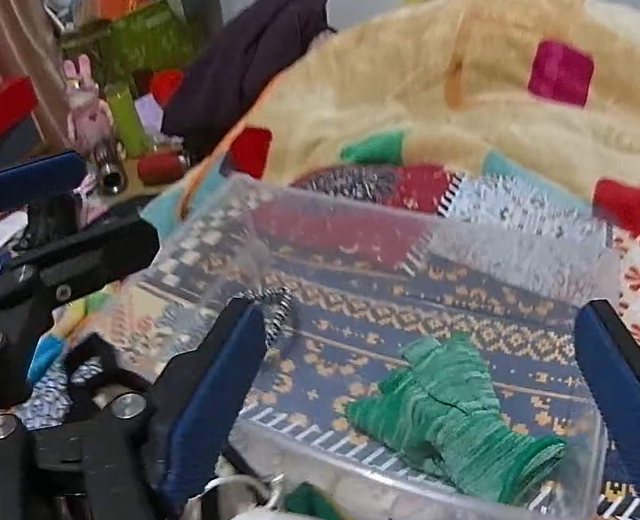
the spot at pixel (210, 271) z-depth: 32.8cm
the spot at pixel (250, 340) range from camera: 11.2cm
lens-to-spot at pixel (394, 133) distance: 56.4cm
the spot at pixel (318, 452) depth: 18.2cm
